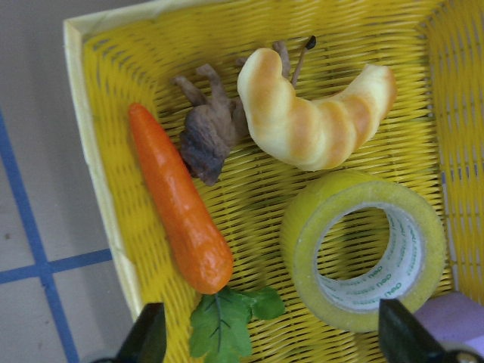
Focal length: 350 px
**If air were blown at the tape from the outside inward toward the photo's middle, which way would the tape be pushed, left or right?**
Left.

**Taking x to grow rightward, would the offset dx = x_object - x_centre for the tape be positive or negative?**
Positive.

